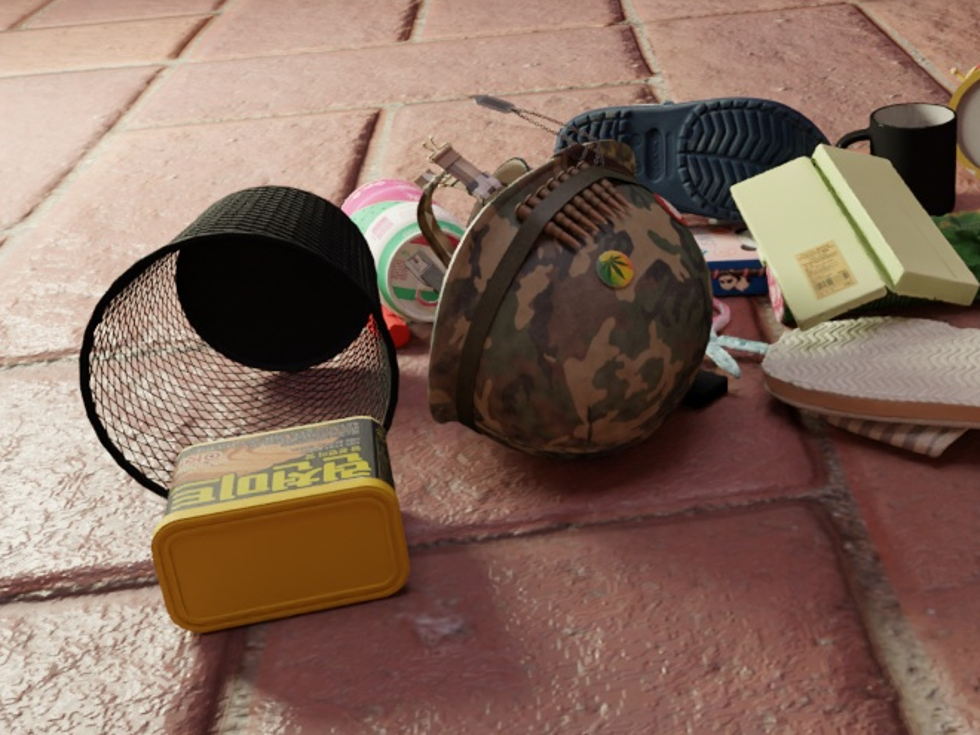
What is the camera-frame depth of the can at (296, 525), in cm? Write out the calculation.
Edge pixels: (151, 552), (399, 503)
Physical size parallel to the image plane ≈ 14.6 cm
Size in pixels = √((399 − 151)² + (552 − 503)²) = 253 px
Focal length ≈ 1360 px
Distance from the camera = focal length × physical size / size in pixels = 1360 × 14.6 / 253 = 78.5 cm
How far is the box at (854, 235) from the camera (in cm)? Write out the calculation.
Edge pixels: (732, 187), (975, 296)
Physical size parallel to the image plane ≈ 19.4 cm
Size in pixels = √((975 − 732)² + (296 − 187)²) = 266 px
Distance from the camera = focal length × physical size / size in pixels = 1360 × 19.4 / 266 = 99.2 cm
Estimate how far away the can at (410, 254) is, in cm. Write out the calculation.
Edge pixels: (364, 184), (426, 330)
Physical size parallel to the image plane ≈ 12.9 cm
Size in pixels = √((426 − 364)² + (330 − 184)²) = 159 px
Distance from the camera = focal length × physical size / size in pixels = 1360 × 12.9 / 159 = 110.3 cm
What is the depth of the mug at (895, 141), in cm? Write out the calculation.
Edge pixels: (835, 145), (957, 145)
Physical size parallel to the image plane ≈ 11.1 cm
Size in pixels = 957 − 835 = 122 px
Distance from the camera = focal length × physical size / size in pixels = 1360 × 11.1 / 122 = 123.7 cm
